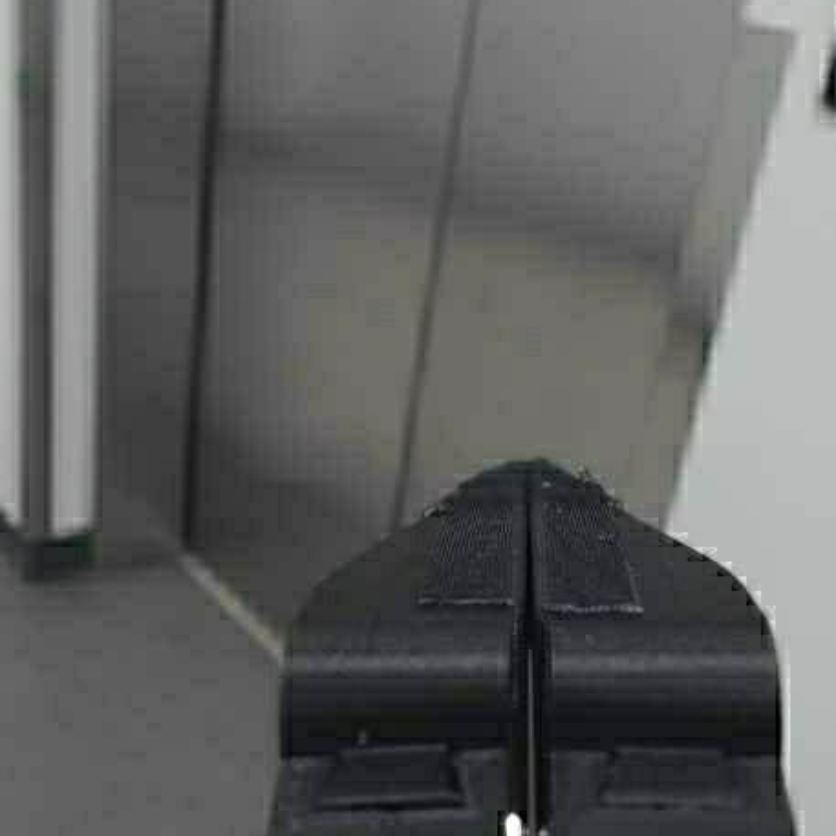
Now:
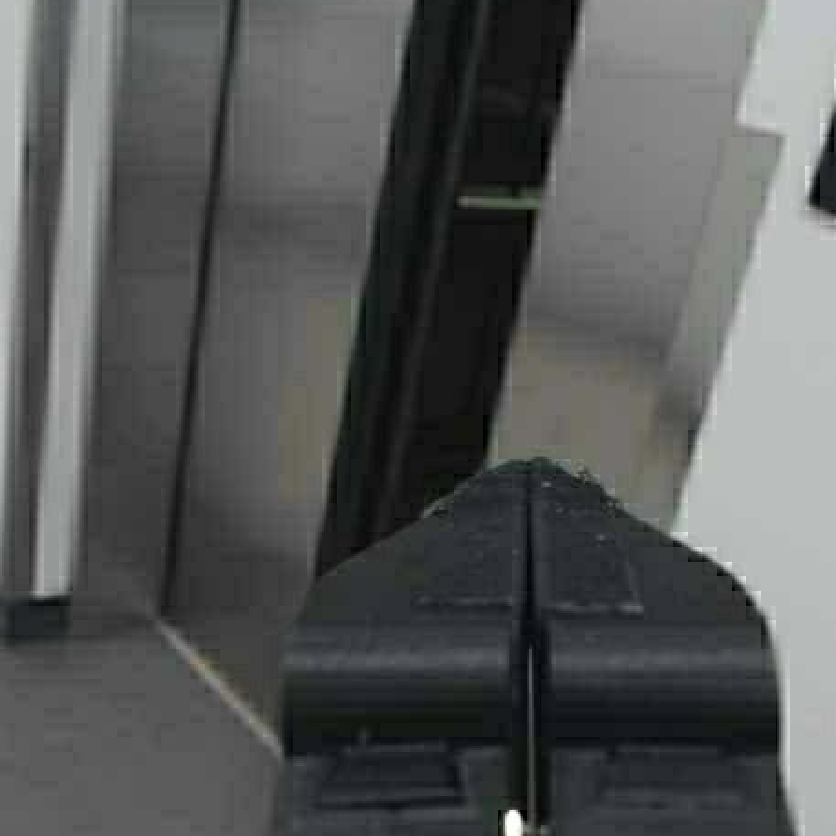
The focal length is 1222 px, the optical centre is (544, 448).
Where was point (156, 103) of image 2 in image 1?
[148, 27]
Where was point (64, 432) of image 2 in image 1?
[75, 368]
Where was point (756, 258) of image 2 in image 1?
[768, 164]
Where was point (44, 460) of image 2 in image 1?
[57, 397]
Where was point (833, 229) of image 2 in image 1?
out of view
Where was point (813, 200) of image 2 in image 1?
[827, 98]
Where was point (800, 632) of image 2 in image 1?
[821, 546]
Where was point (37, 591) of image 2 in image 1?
[58, 528]
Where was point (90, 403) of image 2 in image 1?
[99, 338]
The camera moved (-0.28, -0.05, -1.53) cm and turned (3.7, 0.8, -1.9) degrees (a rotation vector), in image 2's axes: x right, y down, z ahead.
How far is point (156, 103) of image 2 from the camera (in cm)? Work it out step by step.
Same point in image 1: (148, 27)
Lens distortion: small
With the camera's turn undone = (148, 27) rotated by (-3.7, -0.8, 1.9) degrees = (150, 99)
Shift in x = 150 - 156 = -6 px, too small to triangulate
Depth by eye: about 159.9 cm
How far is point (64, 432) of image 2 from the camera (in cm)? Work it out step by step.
Same point in image 1: (75, 368)
Lens distortion: small
With the camera's turn undone = (75, 368) rotated by (-3.7, -0.8, 1.9) degrees = (58, 431)
Shift in x = 58 - 64 = -6 px, too small to triangulate
Depth by eye: about 176.1 cm
